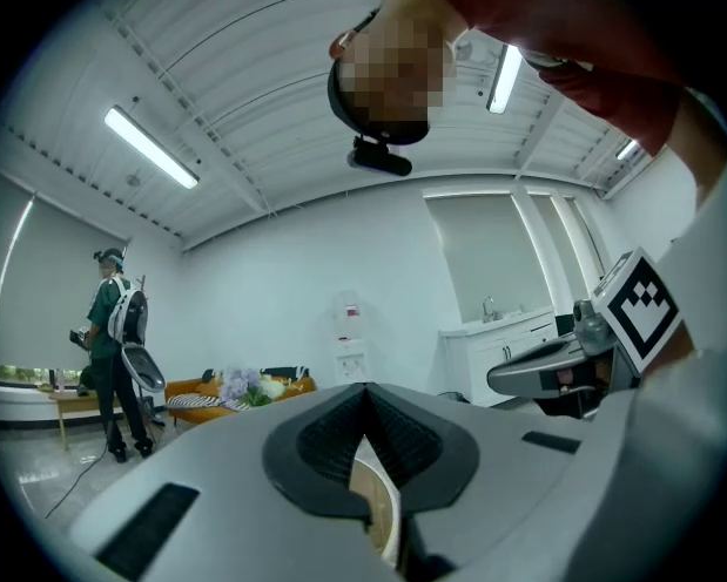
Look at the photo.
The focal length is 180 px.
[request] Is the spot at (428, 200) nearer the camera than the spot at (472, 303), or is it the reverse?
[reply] spot at (472, 303)
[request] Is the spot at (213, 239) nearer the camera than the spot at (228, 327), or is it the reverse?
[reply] spot at (228, 327)
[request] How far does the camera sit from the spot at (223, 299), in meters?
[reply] 2.11
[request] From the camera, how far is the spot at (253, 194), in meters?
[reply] 1.94
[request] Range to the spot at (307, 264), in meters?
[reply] 2.07
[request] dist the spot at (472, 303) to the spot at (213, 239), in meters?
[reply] 3.91
